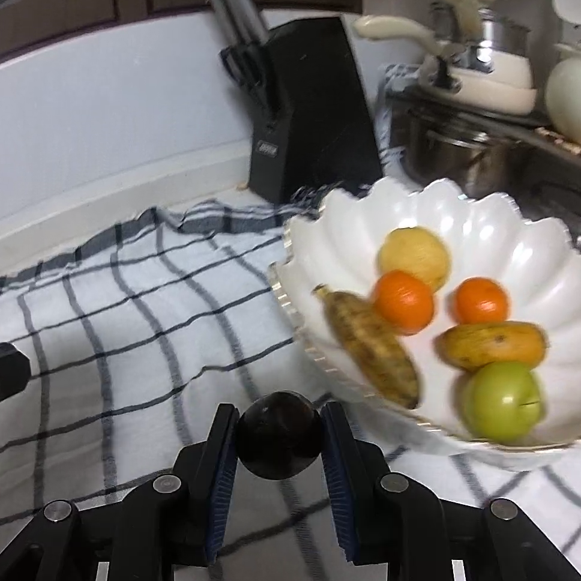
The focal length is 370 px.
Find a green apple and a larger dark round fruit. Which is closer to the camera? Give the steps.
Green apple: pixel (501, 401), depth ≈ 16.9 cm
Larger dark round fruit: pixel (280, 439), depth ≈ 10.8 cm
Compare the depths: 10.8 < 16.9
Answer: larger dark round fruit
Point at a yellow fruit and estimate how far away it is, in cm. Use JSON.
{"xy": [412, 257], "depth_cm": 26.3}
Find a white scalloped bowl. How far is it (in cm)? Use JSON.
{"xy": [567, 287], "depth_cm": 25.9}
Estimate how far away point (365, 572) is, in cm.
15.2
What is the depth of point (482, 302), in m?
0.242
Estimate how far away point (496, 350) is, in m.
0.196
